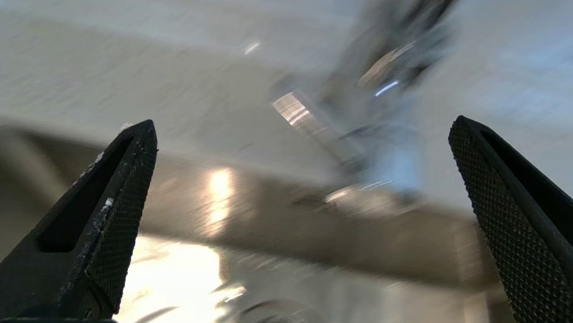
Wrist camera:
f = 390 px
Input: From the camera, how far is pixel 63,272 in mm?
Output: around 69 millimeters
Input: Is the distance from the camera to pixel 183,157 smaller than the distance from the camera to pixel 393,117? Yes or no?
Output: no
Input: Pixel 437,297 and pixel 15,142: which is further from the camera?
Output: pixel 437,297
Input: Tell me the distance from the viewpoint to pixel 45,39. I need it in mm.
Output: around 286 millimeters
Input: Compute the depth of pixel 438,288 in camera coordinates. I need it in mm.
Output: around 451 millimeters
